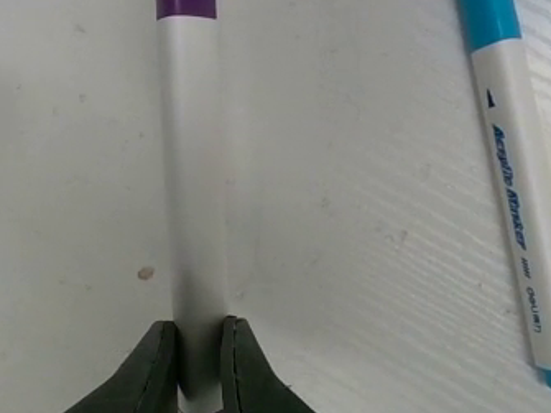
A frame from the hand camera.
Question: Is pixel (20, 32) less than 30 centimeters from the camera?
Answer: yes

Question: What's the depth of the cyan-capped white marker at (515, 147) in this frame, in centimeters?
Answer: 17.3 centimeters or so.

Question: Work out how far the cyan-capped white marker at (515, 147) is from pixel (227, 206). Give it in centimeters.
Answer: It comes to 8.1 centimeters.

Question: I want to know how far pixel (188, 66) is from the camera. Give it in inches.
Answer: Roughly 5.3 inches from the viewpoint.

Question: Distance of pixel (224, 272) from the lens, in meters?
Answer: Roughly 0.147 meters from the viewpoint.

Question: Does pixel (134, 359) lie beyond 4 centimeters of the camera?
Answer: yes

